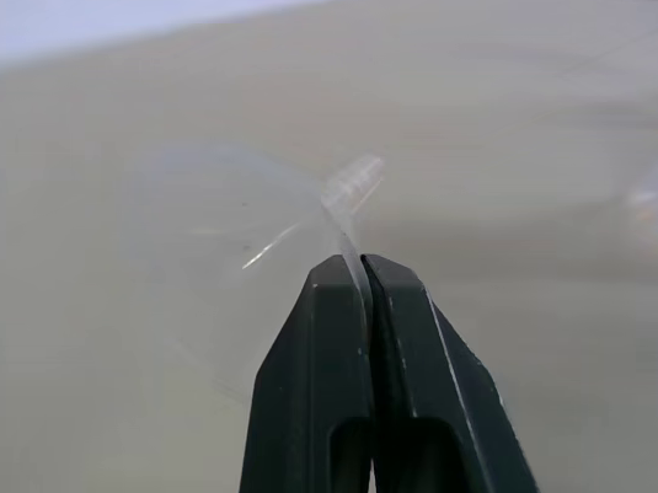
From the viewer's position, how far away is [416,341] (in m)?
0.066

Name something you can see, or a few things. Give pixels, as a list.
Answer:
- funnel (240, 240)

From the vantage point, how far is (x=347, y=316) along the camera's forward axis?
7.0 cm

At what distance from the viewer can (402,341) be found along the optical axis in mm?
66

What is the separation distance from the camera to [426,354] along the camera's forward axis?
65 millimetres

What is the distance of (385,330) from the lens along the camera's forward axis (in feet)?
0.227

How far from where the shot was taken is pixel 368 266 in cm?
8.5

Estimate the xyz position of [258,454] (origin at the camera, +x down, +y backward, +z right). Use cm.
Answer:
(2.5, -5.8, -0.8)

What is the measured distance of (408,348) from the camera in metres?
0.065

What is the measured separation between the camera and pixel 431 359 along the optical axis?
0.064 m
